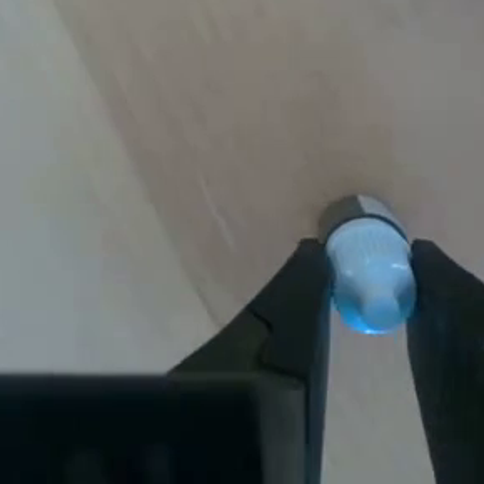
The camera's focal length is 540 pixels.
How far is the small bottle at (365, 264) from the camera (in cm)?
9.7
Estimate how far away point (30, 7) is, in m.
0.118
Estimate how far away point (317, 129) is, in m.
0.125
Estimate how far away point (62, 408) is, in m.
0.033
